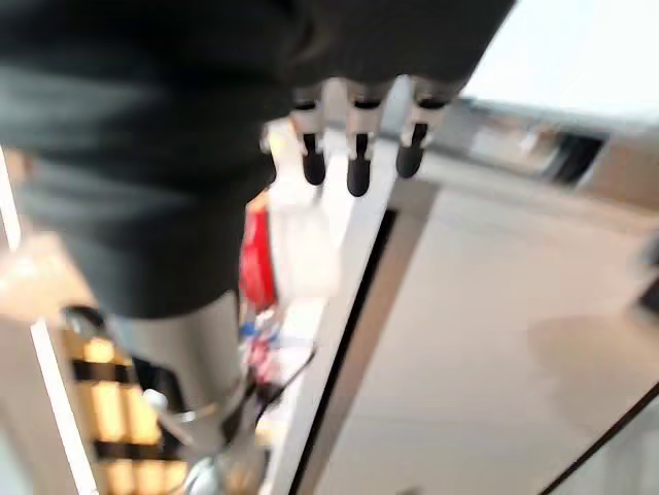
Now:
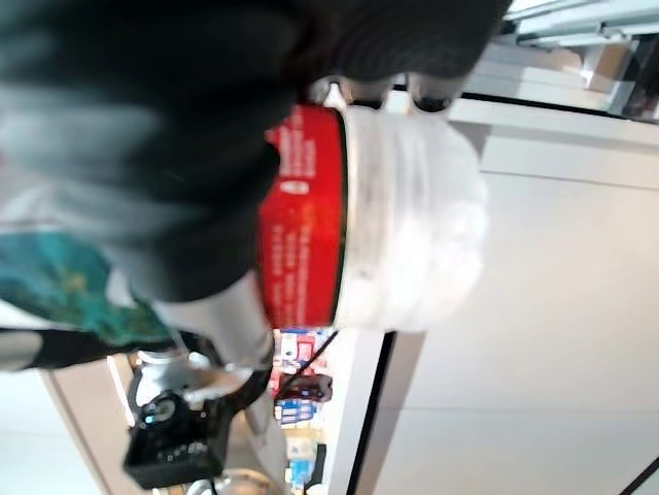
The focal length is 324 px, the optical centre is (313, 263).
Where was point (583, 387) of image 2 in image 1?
[501, 405]
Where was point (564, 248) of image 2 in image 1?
[494, 287]
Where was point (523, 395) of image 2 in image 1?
[452, 409]
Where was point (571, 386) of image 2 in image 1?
[492, 403]
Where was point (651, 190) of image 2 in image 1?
[567, 247]
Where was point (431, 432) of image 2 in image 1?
[371, 439]
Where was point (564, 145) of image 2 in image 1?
[501, 204]
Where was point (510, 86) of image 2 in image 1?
[464, 144]
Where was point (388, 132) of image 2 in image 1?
moved
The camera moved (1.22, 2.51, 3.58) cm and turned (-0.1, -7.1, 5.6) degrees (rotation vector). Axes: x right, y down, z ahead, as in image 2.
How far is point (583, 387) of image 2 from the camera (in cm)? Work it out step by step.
Match in image 1: (501, 405)
Lens distortion: small
With the camera's turn undone = (501, 405) rotated by (0.1, 7.1, -5.6) degrees = (574, 394)
Parallax in x = 574 - 583 = -9 px, too small to triangulate
Estimated depth ≈ 53.2 cm
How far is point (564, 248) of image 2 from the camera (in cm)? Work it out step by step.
Match in image 1: (494, 287)
Lens distortion: small
With the camera's turn undone = (494, 287) rotated by (0.1, 7.1, -5.6) degrees = (552, 267)
Parallax in y = 267 - 248 = 19 px
Pixels from centre = 267 - 263 = 4 px
Depth = (focal length * move down - pixels from centre * move ahead) / parallax = (324 * 2.51 - 4 * 3.58) / 19 = (813.24 - 14.32) / 19 = 798.92 / 19 = 42.0 cm
